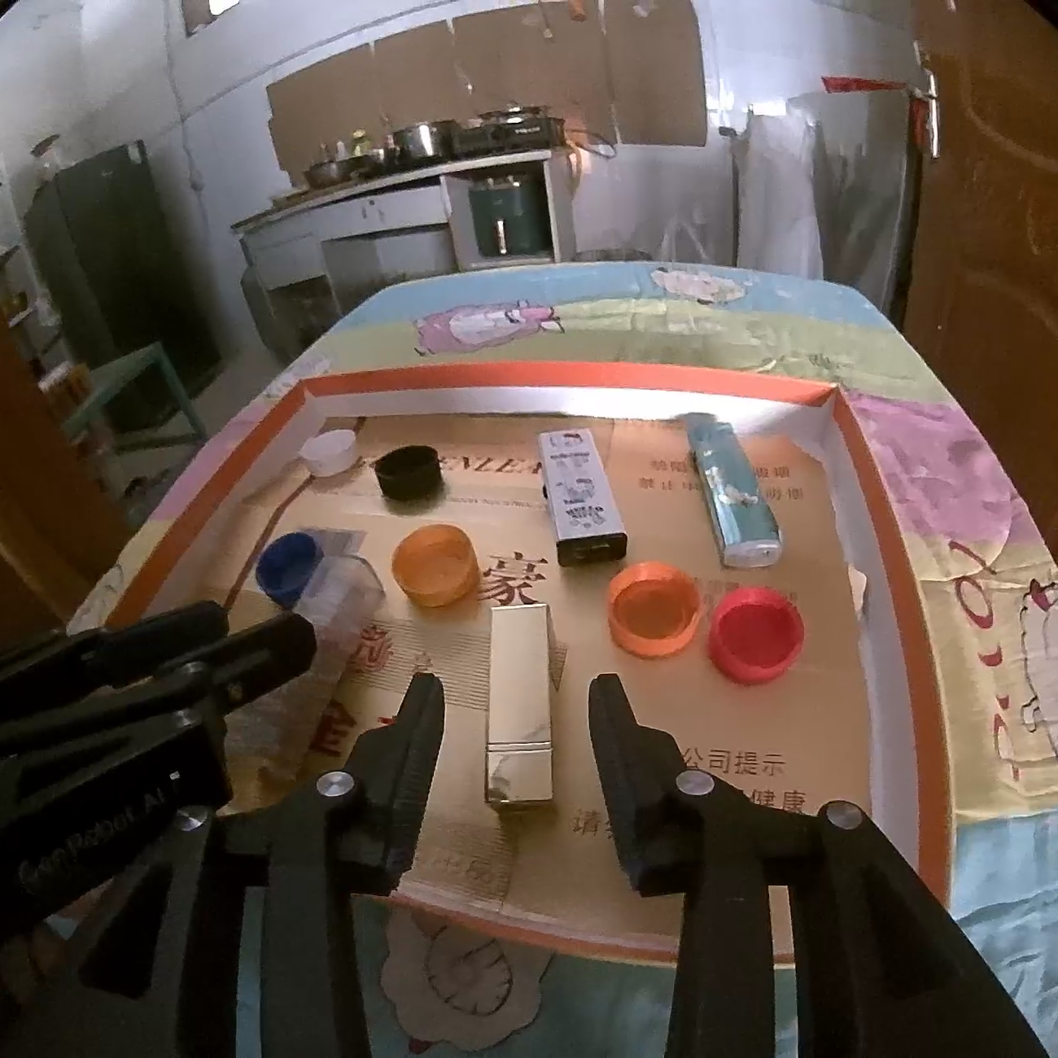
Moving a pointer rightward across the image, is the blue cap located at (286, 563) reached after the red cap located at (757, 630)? no
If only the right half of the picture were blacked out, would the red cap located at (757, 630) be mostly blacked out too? yes
